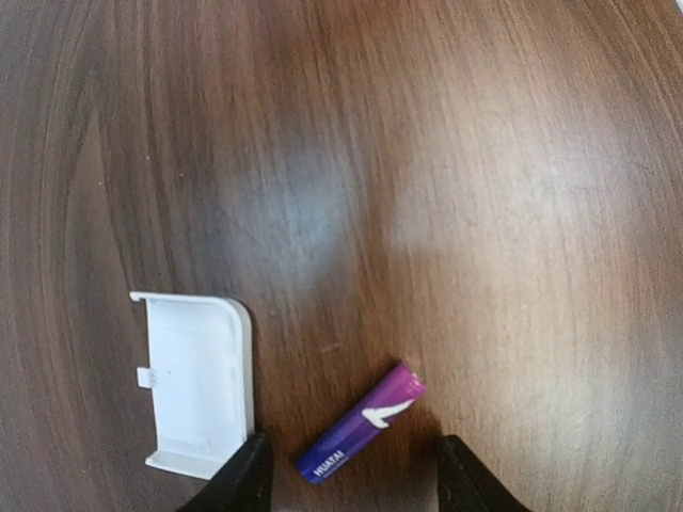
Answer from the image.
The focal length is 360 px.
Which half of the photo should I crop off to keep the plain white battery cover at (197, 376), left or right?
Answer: Right
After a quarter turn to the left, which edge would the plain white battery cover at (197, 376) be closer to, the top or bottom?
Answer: Bottom
